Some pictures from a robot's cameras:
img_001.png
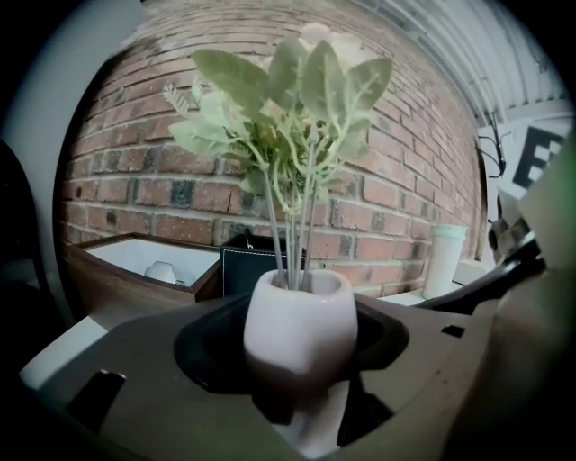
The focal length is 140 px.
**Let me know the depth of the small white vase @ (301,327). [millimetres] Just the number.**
51

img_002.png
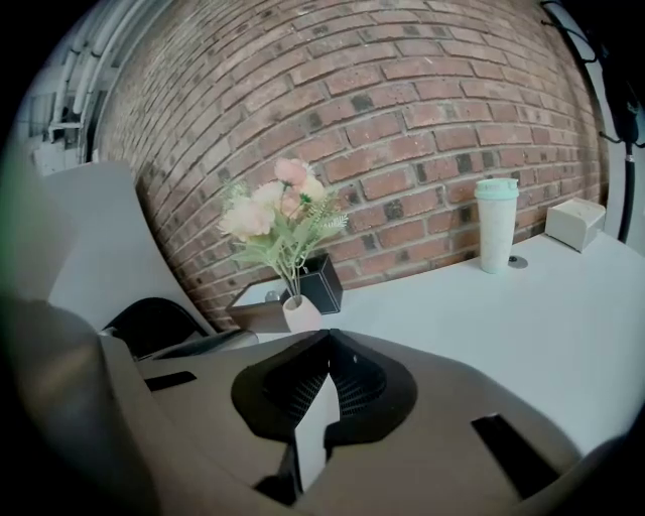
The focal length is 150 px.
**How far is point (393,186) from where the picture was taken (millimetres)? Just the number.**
290

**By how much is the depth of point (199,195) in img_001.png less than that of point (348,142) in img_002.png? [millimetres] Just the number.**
79

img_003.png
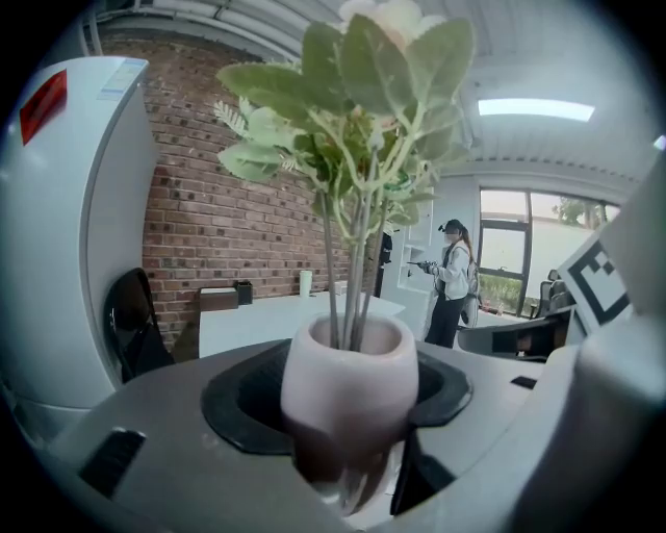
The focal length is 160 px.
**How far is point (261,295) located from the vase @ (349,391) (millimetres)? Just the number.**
1065

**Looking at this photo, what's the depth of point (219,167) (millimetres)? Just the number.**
679

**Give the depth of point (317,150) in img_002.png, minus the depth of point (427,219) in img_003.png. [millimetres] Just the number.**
-1223

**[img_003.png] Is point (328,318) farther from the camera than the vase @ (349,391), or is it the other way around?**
point (328,318)

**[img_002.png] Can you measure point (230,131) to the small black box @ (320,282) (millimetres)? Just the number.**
427

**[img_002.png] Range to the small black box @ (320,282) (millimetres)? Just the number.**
312

